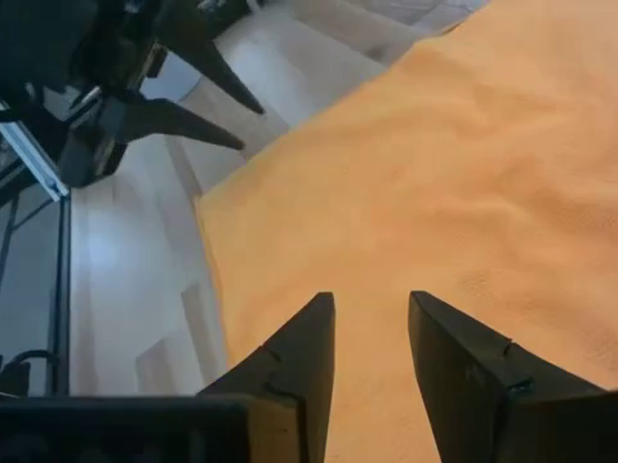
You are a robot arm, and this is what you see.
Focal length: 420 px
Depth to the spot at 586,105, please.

21.0 centimetres

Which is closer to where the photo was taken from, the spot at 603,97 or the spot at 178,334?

The spot at 603,97

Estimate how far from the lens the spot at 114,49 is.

24.8 centimetres

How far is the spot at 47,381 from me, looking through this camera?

28.1 centimetres

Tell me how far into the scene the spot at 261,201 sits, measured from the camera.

29.2 centimetres

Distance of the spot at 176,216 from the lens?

33.4 centimetres

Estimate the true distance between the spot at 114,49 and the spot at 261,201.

12.5 centimetres

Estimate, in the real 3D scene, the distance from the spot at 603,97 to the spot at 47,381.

37.2 centimetres

